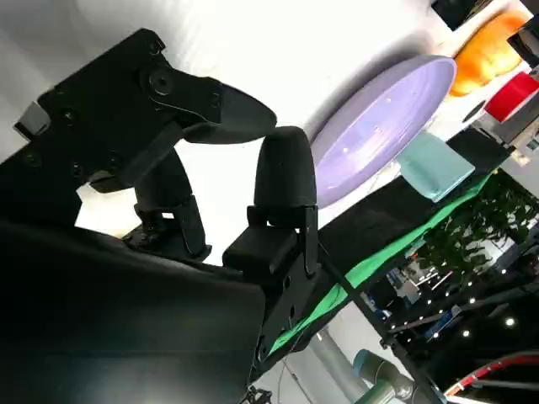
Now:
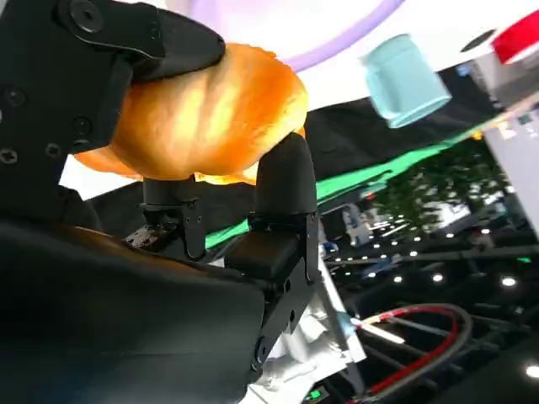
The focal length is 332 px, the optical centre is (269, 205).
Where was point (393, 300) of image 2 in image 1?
[470, 358]
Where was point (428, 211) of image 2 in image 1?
[472, 253]
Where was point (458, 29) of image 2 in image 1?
[458, 111]
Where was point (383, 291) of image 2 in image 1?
[455, 352]
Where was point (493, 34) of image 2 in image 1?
[485, 102]
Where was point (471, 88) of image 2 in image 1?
[477, 139]
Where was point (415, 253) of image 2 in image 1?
[474, 300]
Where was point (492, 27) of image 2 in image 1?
[482, 99]
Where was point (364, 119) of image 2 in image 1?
[392, 190]
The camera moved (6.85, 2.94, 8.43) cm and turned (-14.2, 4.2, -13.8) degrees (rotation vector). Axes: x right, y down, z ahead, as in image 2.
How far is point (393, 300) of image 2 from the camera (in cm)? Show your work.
In image 1: (470, 358)
Lens distortion: small
Corrected for the turn = (470, 358) rotated by (14.2, -4.2, 13.8) degrees = (395, 298)
Parallax in x = 395 - 393 = 2 px, too small to triangulate
Depth by eye ≈ 542.6 cm
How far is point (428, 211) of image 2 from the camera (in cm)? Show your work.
In image 1: (472, 253)
Lens distortion: small
Corrected for the turn = (472, 253) rotated by (14.2, -4.2, 13.8) degrees = (430, 212)
Parallax in x = 430 - 428 = 2 px, too small to triangulate
Depth by eye ≈ 443.7 cm
